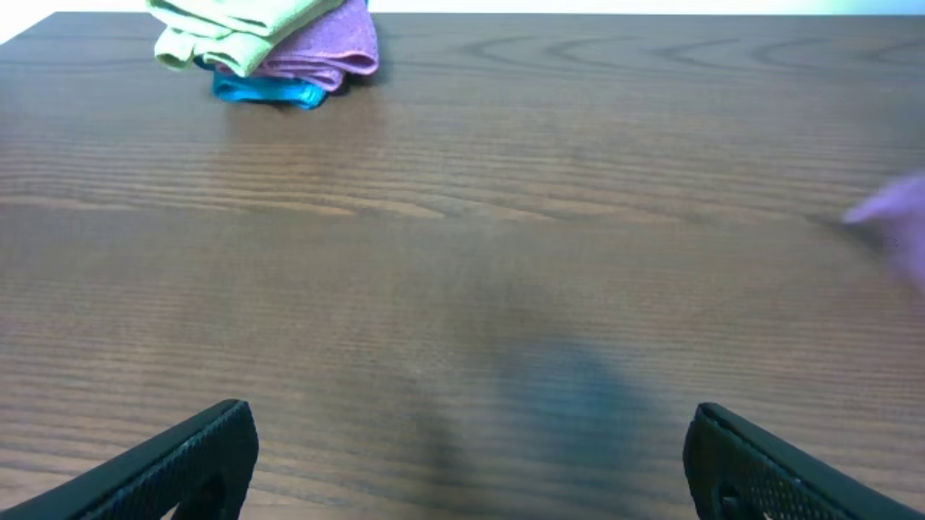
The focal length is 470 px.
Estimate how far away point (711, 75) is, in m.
0.439
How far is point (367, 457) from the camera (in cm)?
21.3
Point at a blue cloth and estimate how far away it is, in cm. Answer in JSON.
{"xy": [236, 88], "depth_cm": 41.2}
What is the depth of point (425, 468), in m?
0.209
